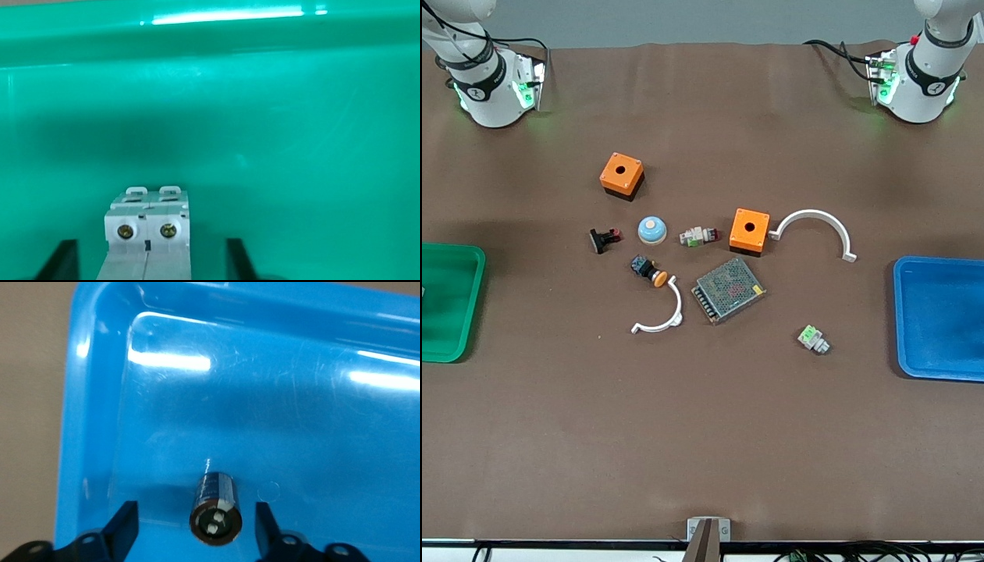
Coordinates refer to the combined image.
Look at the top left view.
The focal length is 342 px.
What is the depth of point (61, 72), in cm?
17.4
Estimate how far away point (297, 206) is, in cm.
17.9
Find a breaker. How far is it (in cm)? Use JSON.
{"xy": [146, 272], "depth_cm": 12.9}
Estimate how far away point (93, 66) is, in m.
0.17
